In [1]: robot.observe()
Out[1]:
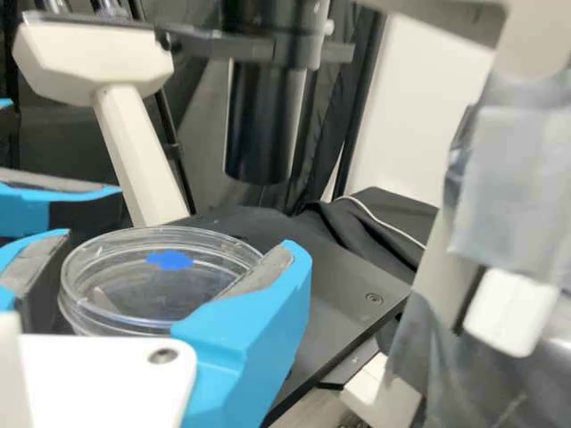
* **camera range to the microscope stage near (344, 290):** 28.9cm
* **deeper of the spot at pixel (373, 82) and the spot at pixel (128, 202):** The spot at pixel (373, 82)
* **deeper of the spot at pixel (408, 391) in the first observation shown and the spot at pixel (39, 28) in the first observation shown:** The spot at pixel (39, 28) in the first observation shown
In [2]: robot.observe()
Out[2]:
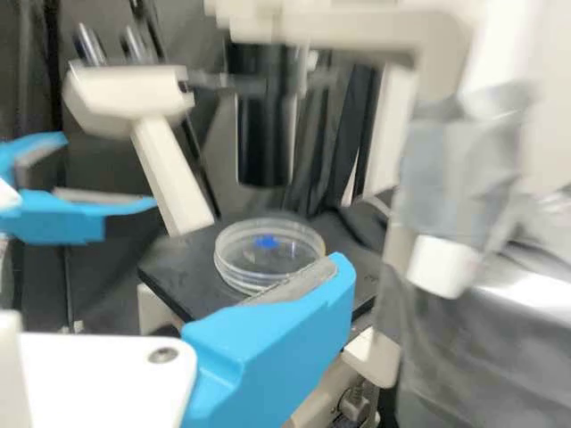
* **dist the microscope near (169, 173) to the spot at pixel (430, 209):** 31.4cm
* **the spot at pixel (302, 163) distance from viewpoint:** 115.1cm
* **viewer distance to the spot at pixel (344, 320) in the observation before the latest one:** 26.0cm
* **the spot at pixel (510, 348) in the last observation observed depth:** 18.0cm
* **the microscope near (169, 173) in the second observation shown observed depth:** 42.1cm
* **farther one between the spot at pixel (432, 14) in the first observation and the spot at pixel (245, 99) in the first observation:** The spot at pixel (245, 99) in the first observation
